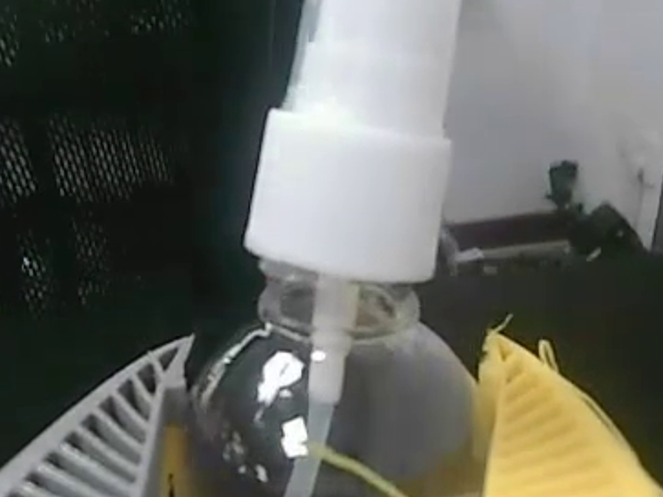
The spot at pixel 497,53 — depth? 1.54 meters.
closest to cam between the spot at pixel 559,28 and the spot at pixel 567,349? The spot at pixel 567,349.
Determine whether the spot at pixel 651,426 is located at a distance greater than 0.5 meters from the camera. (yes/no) No.
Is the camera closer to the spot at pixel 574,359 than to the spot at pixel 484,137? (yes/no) Yes.
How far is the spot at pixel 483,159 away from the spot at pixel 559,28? 0.28 meters.
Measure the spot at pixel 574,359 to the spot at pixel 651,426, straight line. 0.04 meters.
